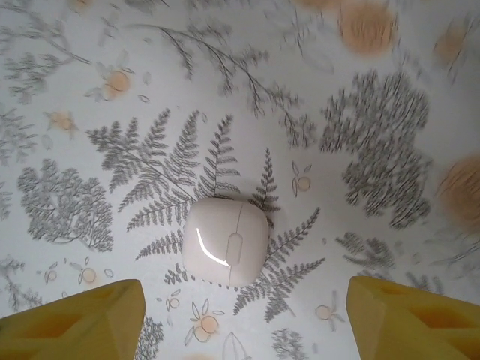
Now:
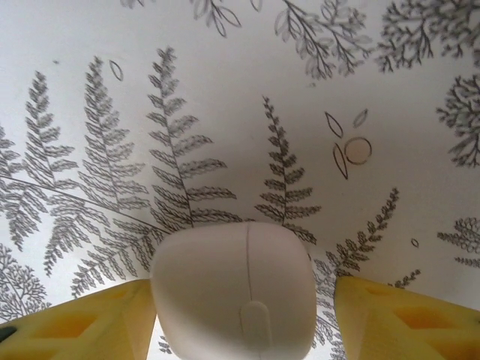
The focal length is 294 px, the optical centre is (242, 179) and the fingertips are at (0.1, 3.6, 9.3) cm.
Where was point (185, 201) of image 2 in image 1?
[213, 188]
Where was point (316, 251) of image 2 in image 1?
[273, 233]
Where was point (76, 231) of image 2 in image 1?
[148, 189]
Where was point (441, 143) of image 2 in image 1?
[341, 190]
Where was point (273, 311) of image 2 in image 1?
[244, 243]
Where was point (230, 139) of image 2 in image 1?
[246, 162]
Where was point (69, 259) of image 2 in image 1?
[136, 205]
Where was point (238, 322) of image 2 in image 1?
[227, 242]
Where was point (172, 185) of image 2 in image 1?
[210, 178]
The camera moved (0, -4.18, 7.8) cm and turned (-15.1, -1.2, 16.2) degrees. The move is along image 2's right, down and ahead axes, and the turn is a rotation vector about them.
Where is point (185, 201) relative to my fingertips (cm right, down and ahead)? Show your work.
Match in image 1: (213, 188)
Lens distortion: small
Without the rotation = (213, 188) rotated by (15.1, 1.2, -16.2) degrees = (211, 118)
Parallax in y = 118 - 201 = -83 px
Pixels from centre = 118 - 179 = -61 px
Depth = (focal length * move down - pixels from centre * move ahead) / parallax = (294 * (-4.18) - (-61) * 7.8) / (-83) = (-1228.92 - (-475.8)) / (-83) = -753.12 / (-83) = 9.1 cm
Right of the camera = (x - centre x) * depth / focal length = (185 - 242) * 9.1 / 294 = -1.8 cm
Down from the camera = (y - centre y) * depth / focal length = (201 - 179) * 9.1 / 294 = 0.7 cm
From the fingertips = (right, down, depth) - fingertips = (-1.8, 0.7, 9.1) - (0.1, 3.6, 9.3) = (-1.9, -2.9, -0.2) cm
Between the fingers? no
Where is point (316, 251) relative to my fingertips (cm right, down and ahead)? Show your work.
Match in image 1: (273, 233)
Lens distortion: small
Without the rotation = (273, 233) rotated by (15.1, 1.2, -16.2) degrees = (282, 144)
Parallax in y = 144 - 251 = -107 px
Pixels from centre = 144 - 179 = -35 px
Depth = (focal length * move down - pixels from centre * move ahead) / parallax = (294 * (-4.18) - (-35) * 7.8) / (-107) = (-1228.92 - (-273)) / (-107) = -955.92 / (-107) = 8.9 cm
Right of the camera = (x - centre x) * depth / focal length = (316 - 242) * 8.9 / 294 = 2.2 cm
Down from the camera = (y - centre y) * depth / focal length = (251 - 179) * 8.9 / 294 = 2.2 cm
From the fingertips = (right, down, depth) - fingertips = (2.2, 2.2, 8.9) - (0.1, 3.6, 9.3) = (2.1, -1.4, -0.4) cm
Between the fingers? maybe
